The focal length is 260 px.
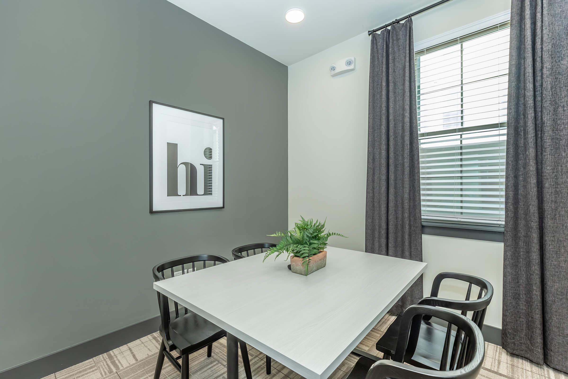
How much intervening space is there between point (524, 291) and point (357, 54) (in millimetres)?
2594

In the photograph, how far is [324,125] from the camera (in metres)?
3.18

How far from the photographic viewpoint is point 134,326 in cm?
212

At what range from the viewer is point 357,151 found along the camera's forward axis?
2875 millimetres

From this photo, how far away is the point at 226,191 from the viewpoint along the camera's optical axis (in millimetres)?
2809

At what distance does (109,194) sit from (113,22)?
1342 millimetres

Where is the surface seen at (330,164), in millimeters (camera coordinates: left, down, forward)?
(-564, -309, 3137)

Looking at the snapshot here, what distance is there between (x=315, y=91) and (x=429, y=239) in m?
2.14

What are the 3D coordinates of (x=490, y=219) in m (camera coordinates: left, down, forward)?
(-1.68, 0.24, 2.11)

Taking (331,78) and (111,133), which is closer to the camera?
(111,133)

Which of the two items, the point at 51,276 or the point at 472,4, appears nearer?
the point at 51,276

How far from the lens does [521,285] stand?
1827mm

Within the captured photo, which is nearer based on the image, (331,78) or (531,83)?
(531,83)

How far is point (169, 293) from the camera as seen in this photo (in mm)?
1281

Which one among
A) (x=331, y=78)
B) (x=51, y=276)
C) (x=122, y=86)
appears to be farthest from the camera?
(x=331, y=78)

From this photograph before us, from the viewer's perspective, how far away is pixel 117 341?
6.49 ft

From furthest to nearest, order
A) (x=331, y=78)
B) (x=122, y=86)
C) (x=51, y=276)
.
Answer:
1. (x=331, y=78)
2. (x=122, y=86)
3. (x=51, y=276)

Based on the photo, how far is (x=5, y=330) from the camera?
1.59m

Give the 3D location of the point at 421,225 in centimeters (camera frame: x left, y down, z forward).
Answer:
(-123, 32, 233)

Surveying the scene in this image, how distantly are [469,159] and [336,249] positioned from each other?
4.53 ft

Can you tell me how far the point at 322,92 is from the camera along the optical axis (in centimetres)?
320

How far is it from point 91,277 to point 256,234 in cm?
166

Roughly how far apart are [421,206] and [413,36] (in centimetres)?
162
